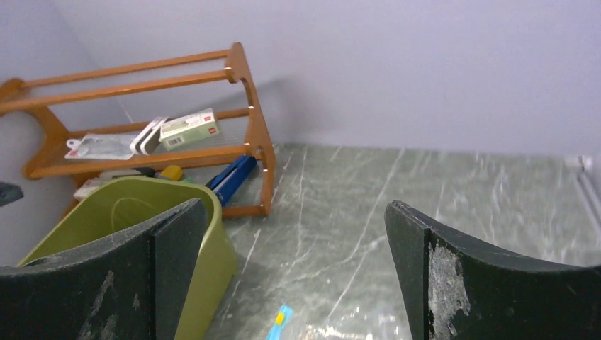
**Question:** Can you estimate how far point (355,235) is from point (488,83)?
A) 0.122 meters B) 0.180 meters C) 0.392 meters D) 0.266 meters
**Answer:** C) 0.392 meters

**Question:** Along the viewing direction, how far away is point (355,235)?
A) 0.354 meters B) 0.595 meters
**Answer:** B) 0.595 meters

**Question:** Point (200,189) or point (425,285), which one's closer?
A) point (200,189) B) point (425,285)
**Answer:** B) point (425,285)

**Question:** Can you tell how far point (488,83) is from the camera?
A) 0.591 meters B) 2.402 meters C) 1.191 meters
**Answer:** A) 0.591 meters

**Question:** Checking: how far is point (7,220) from point (425,285)?
A) 0.580 meters B) 0.877 meters
**Answer:** B) 0.877 meters

**Question:** How much further away from here is point (530,178) than point (583,311)?
A) 2.108 meters B) 0.579 meters C) 1.105 meters
**Answer:** B) 0.579 meters

